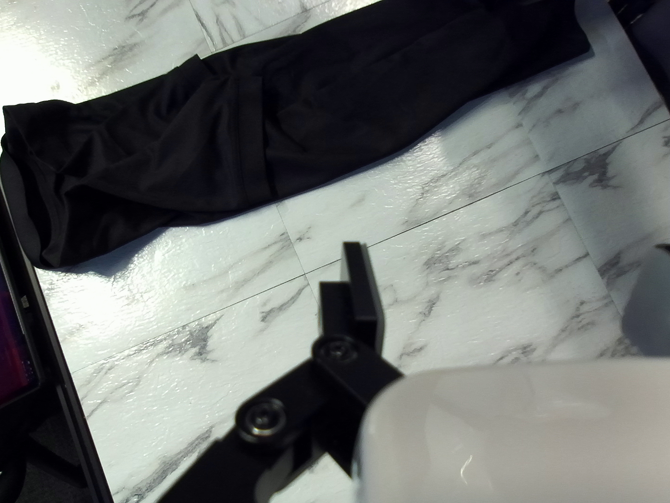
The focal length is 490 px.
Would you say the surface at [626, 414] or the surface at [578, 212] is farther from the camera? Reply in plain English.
My answer is the surface at [578, 212].
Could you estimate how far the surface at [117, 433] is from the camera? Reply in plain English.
55.5cm or so.
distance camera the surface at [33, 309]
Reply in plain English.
Estimated at 58.0cm.
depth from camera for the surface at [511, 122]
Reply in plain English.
It's roughly 60.1cm from the lens.
